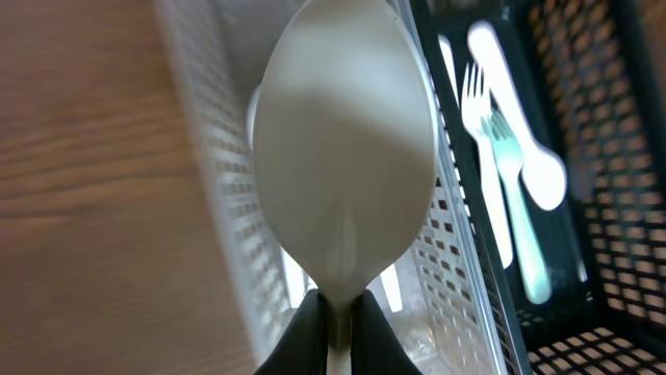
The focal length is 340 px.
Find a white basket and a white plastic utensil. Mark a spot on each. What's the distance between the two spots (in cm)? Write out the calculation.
White basket: at (223, 32), depth ≈ 25.8 cm
White plastic utensil: at (544, 172), depth ≈ 26.6 cm
Gap in the image plane ≈ 27.4 cm
Depth gap = 26.6 − 25.8 = 0.8 cm
Total distance = √(gap in the image plane² + depth gap²) = √(27.4² + 0.8²) = 27.4 cm
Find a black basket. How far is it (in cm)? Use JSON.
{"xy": [593, 332], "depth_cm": 25.8}
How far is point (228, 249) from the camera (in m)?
0.259
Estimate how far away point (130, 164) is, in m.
0.253
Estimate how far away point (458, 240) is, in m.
0.193
